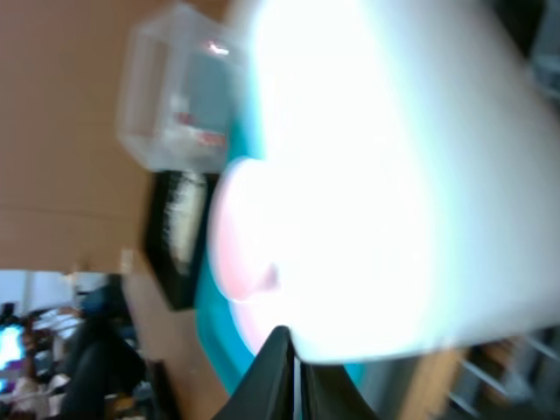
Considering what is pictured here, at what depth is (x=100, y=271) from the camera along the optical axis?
0.979m

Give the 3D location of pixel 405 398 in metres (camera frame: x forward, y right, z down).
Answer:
(0.186, 0.063, 0.094)

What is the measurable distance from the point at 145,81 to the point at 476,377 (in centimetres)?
65.4

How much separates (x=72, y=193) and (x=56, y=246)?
0.136 meters

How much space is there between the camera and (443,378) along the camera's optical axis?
179 millimetres

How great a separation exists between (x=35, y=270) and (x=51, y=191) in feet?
0.630

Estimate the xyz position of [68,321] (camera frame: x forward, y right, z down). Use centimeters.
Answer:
(342.7, -187.5, 98.9)

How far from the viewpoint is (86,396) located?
70.38 inches

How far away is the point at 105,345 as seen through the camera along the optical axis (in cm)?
194.8

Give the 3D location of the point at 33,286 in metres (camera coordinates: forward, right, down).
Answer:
(3.693, -2.348, 0.729)

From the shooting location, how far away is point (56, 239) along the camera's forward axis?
2.999ft

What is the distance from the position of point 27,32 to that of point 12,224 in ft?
1.345

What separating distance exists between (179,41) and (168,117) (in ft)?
0.250

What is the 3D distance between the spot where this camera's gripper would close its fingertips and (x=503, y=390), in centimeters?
13.2

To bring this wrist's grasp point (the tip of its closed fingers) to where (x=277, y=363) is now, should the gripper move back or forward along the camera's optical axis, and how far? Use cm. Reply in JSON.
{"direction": "back", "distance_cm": 2.2}

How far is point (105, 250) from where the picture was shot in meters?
0.973

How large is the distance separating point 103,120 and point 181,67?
1.920 ft

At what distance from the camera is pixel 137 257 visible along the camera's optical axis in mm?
900

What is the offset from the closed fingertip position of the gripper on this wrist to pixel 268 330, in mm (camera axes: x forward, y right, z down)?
(253, -14, 76)

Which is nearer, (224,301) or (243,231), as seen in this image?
(243,231)

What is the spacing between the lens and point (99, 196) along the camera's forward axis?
3.055ft

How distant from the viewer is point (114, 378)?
1932 millimetres

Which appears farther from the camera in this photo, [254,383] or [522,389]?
[522,389]

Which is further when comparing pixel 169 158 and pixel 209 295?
pixel 209 295

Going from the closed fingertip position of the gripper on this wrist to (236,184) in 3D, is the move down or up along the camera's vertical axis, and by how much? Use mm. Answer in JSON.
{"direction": "up", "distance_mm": 57}

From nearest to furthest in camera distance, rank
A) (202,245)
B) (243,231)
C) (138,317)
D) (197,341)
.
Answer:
(243,231), (202,245), (197,341), (138,317)

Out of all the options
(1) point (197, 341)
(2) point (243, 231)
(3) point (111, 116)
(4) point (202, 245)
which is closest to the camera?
(2) point (243, 231)
